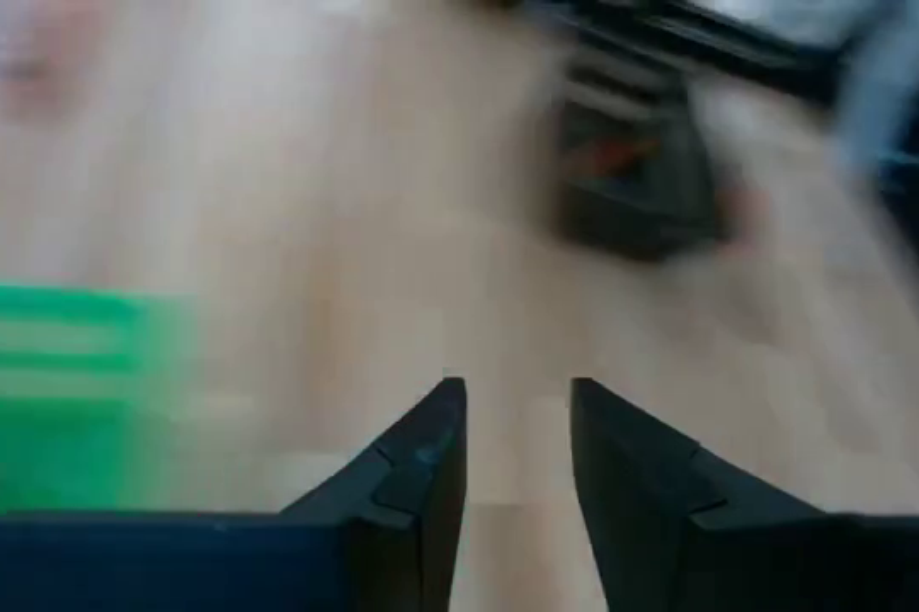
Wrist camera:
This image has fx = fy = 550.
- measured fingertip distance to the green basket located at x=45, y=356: 0.15 m
